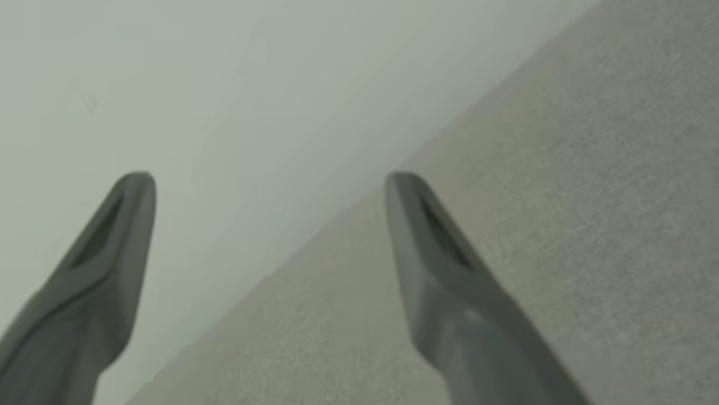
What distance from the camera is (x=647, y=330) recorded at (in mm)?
236

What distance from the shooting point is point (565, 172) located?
1.049ft

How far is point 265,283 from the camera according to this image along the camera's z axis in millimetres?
549

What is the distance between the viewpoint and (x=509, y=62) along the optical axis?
0.602 metres

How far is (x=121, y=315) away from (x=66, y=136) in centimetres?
67.3

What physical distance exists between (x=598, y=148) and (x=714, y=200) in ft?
0.236

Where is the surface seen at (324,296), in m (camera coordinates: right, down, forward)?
(-0.027, 0.069, 0.441)

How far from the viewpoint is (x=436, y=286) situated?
0.274 ft

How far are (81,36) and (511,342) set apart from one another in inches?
25.02

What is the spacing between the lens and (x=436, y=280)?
0.084 metres

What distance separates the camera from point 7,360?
66mm

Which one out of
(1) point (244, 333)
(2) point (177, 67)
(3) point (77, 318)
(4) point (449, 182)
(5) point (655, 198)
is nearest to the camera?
(3) point (77, 318)

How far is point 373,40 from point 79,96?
13.50 inches

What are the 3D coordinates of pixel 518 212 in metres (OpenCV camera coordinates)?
(0.083, 0.004, 0.329)

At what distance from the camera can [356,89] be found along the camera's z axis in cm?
62.3

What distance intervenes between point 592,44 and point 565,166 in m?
0.101

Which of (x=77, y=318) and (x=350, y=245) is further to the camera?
(x=350, y=245)

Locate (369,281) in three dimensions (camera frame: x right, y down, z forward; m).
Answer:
(0.006, 0.052, 0.402)

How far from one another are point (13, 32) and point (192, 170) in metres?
0.256

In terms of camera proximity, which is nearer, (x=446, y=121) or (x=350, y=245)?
(x=350, y=245)

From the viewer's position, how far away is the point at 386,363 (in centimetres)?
33.4

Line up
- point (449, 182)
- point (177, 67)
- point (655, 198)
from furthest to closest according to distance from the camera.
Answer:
point (177, 67)
point (449, 182)
point (655, 198)
